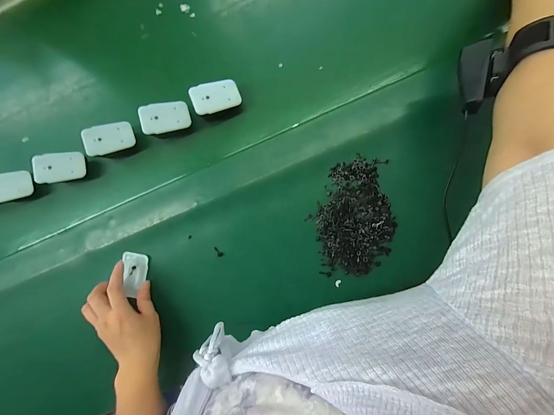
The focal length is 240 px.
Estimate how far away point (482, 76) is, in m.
0.261
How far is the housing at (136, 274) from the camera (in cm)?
38.0
